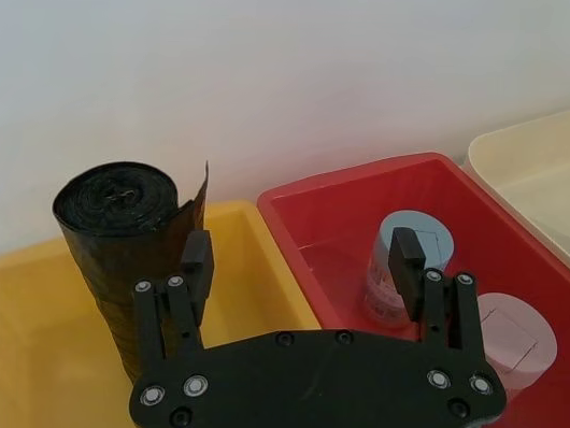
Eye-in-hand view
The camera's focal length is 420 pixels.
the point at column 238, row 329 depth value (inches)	12.9
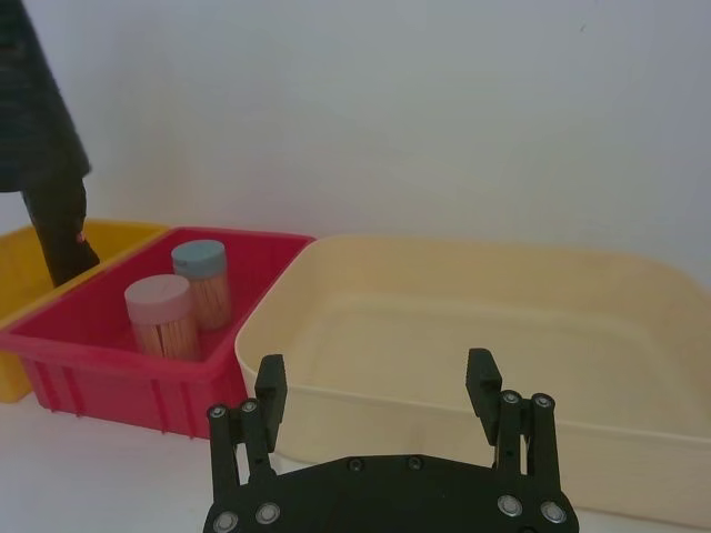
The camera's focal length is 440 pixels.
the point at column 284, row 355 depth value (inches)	14.7
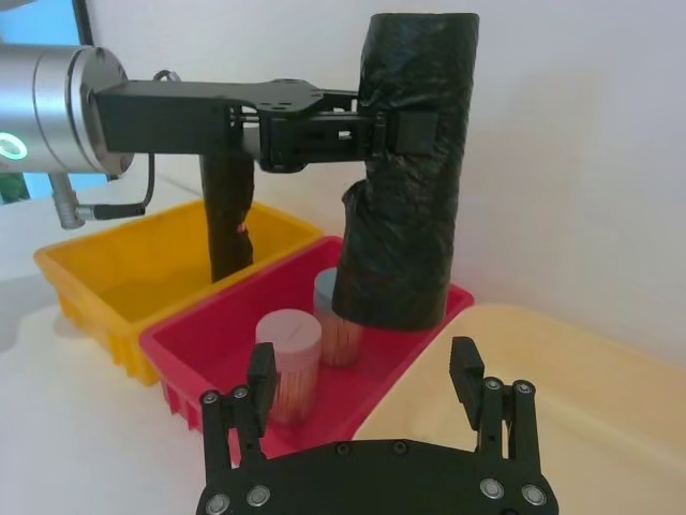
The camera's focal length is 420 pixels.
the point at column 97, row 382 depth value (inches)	14.4
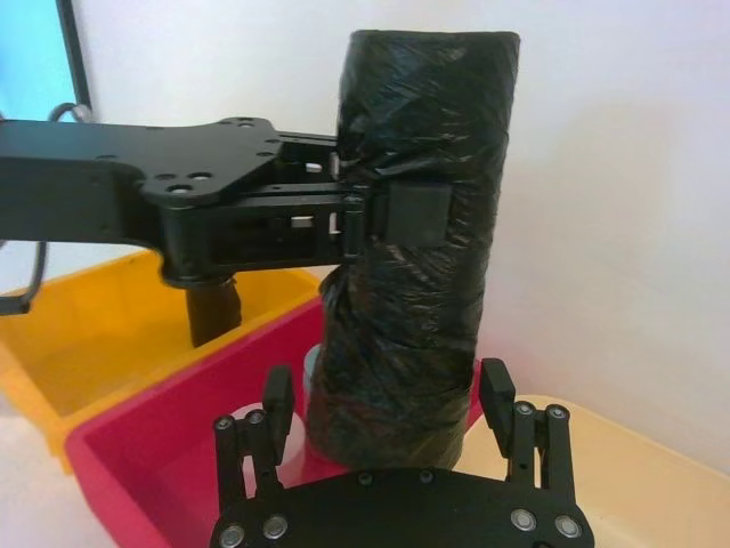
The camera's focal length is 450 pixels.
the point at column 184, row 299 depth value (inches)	18.7
